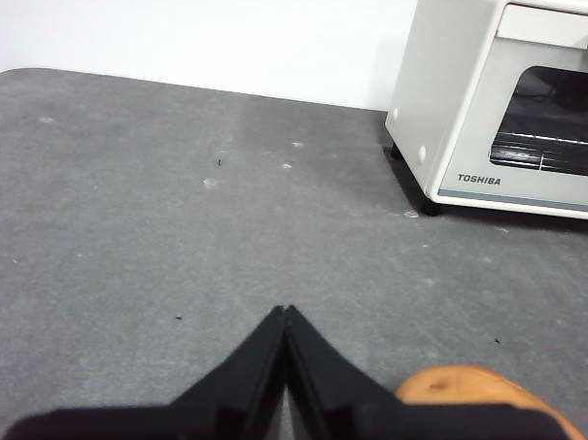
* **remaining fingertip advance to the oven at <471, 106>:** 27.7cm
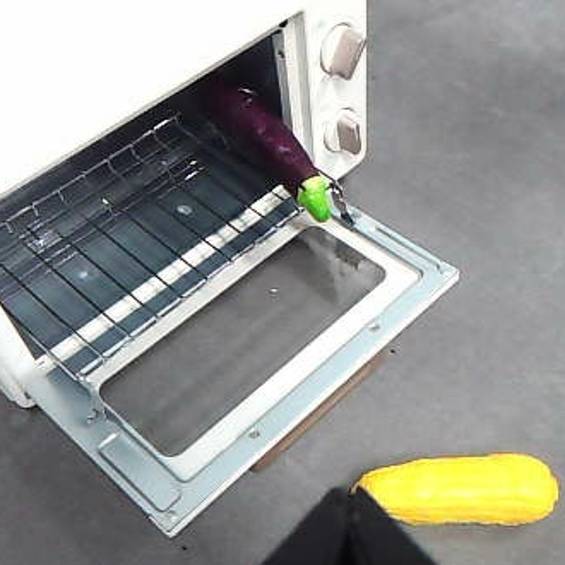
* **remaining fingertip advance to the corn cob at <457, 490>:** 33.0cm
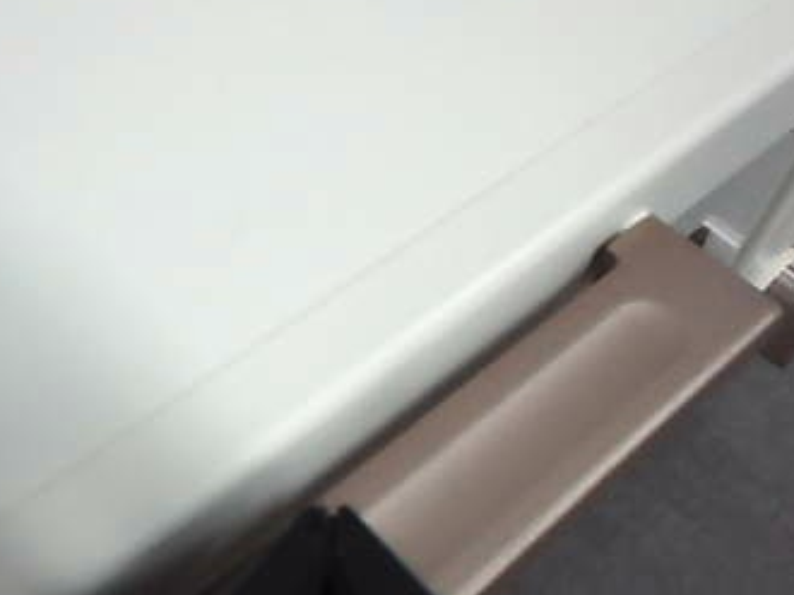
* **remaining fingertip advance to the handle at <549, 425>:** 3.2cm
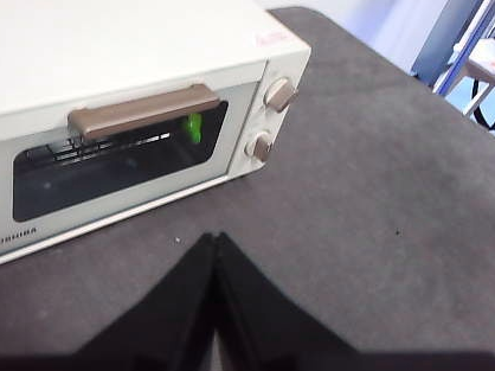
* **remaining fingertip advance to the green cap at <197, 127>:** 42.4cm
